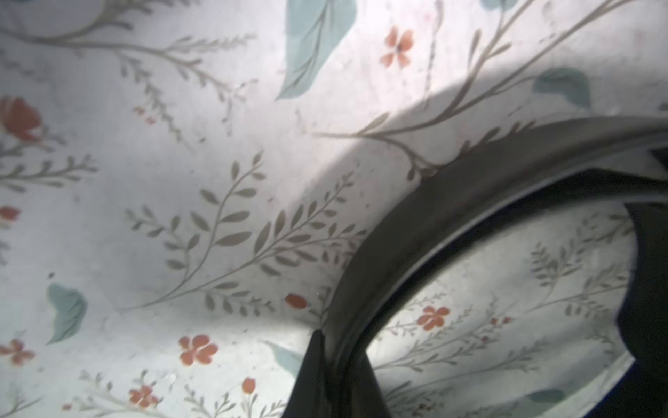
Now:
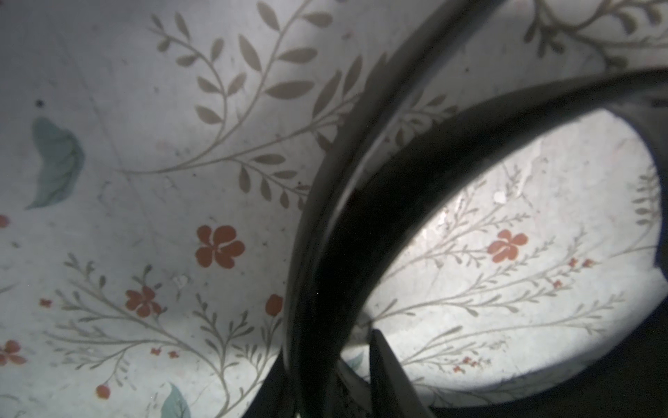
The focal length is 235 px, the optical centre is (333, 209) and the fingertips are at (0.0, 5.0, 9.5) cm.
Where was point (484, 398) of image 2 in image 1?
out of view
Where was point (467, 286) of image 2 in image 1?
[407, 351]
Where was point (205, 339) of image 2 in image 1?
[197, 417]
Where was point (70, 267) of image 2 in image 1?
[83, 380]
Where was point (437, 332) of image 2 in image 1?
[390, 388]
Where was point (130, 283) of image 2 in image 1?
[131, 384]
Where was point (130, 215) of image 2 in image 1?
[125, 337]
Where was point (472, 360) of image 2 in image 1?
[427, 405]
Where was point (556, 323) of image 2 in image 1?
[494, 368]
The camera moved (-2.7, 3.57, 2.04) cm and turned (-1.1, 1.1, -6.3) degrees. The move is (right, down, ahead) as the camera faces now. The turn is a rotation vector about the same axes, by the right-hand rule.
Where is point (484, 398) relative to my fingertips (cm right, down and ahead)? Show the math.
Same point in image 1: out of view, so can't triangulate
Depth ~ 11.7 cm
Right of the camera ~ 7.5 cm
Down from the camera ~ 8.8 cm
From the fingertips = (right, down, depth) - fingertips = (7.5, 8.8, 11.7) - (0.0, 5.0, 9.5) = (7.5, 3.8, 2.2) cm
Would the fingertips close on that exact spot? no
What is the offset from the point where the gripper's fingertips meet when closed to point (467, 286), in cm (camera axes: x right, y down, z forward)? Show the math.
Same point in image 1: (407, 351)
Lens distortion: small
Without the rotation = (407, 351) rotated by (1.1, -1.1, 6.3) degrees = (386, 351)
Disparity in x = 386 - 467 = -81 px
Pixels from centre = 386 - 333 = 53 px
Depth = (focal length * move right - pixels from centre * move ahead) / disparity = (235 * (-2.7) - 53 * 2.04) / (-81) = (-634.5 - 108.12) / (-81) = -742.62 / (-81) = 9.2 cm
Right of the camera ~ 5.2 cm
Down from the camera ~ 2.8 cm
From the fingertips = (right, down, depth) - fingertips = (5.2, 2.8, 9.2) - (0.0, 5.0, 9.5) = (5.2, -2.2, -0.3) cm
Would the fingertips close on that exact spot? no
